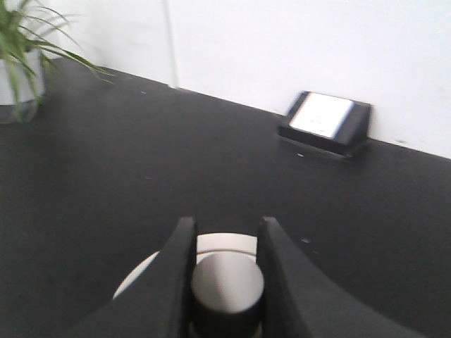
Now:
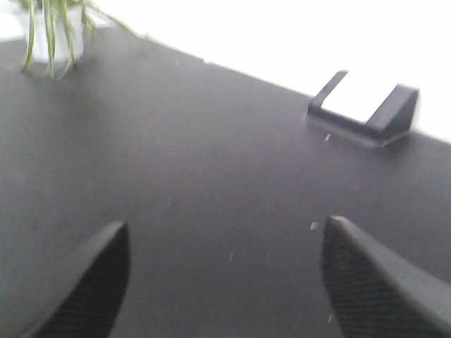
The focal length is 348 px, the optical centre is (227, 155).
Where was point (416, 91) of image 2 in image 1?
[369, 107]
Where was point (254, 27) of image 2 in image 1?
[216, 55]
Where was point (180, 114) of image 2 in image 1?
[160, 146]
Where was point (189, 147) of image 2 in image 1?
[179, 180]
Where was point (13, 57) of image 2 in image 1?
out of view
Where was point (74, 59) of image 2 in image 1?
[39, 101]
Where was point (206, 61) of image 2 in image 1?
[171, 86]
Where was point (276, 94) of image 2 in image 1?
[245, 115]
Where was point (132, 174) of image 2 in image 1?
[132, 215]
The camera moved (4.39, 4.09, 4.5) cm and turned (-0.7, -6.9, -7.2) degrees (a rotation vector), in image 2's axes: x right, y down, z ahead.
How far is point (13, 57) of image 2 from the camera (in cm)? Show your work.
Match in image 1: out of view, so can't triangulate
Depth: about 102.8 cm
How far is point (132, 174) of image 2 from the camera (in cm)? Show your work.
Match in image 1: (132, 215)
Lens distortion: small
Corrected for the turn = (132, 215) rotated by (0.7, 6.9, 7.2) degrees = (170, 200)
Parallax in x = 170 - 132 = 38 px
Pixels from centre = 170 - 227 = -57 px
Depth = (focal length * move right - pixels from centre * move ahead) / parallax = (348 * 4.39 - (-57) * 4.5) / 38 = (1527.72 - (-256.5)) / 38 = 1784.22 / 38 = 47.0 cm
